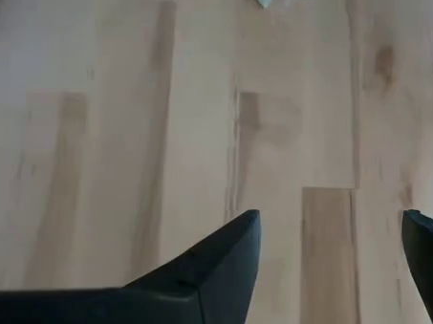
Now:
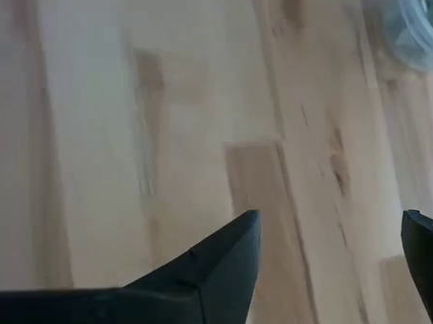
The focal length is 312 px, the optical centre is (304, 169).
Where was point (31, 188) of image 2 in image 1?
[140, 203]
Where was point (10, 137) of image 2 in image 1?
[133, 157]
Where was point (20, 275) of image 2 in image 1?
[120, 277]
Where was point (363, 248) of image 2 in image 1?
[416, 309]
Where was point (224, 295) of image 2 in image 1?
on the gripper
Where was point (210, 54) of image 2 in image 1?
[304, 101]
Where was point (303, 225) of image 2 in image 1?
[362, 275]
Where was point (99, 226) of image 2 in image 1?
[186, 246]
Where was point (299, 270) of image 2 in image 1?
[351, 318]
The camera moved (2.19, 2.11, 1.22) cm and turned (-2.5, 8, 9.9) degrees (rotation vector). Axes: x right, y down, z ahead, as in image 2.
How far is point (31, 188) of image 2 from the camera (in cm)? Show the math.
Same point in image 1: (140, 203)
Lens distortion: too large to triangulate
Depth ≈ 15.6 cm
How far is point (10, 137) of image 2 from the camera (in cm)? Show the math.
Same point in image 1: (133, 157)
Lens distortion: small
With the camera's turn undone = (133, 157) rotated by (2.5, -8, -9.9) degrees = (71, 178)
Shift in x = 71 − 10 = 61 px
Pixels from centre = 71 − 304 = -233 px
Depth = (focal length × move right − pixels from centre × move ahead) / shift = (312 × 2.19 − (-233) × 1.22) / 61 = (683.28 − (-284.26)) / 61 = 967.54 / 61 = 15.9 cm
